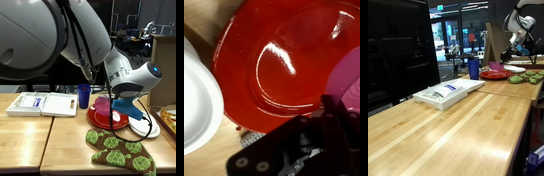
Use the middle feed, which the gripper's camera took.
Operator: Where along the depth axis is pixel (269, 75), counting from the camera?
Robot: 230 millimetres.
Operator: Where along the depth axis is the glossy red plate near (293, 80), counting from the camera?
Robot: 249 millimetres.
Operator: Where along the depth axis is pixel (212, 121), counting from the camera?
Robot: 212 millimetres.
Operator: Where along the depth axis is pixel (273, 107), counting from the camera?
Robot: 267 millimetres.
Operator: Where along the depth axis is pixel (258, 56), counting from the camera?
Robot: 203 millimetres.
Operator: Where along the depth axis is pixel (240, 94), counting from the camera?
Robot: 221 millimetres.
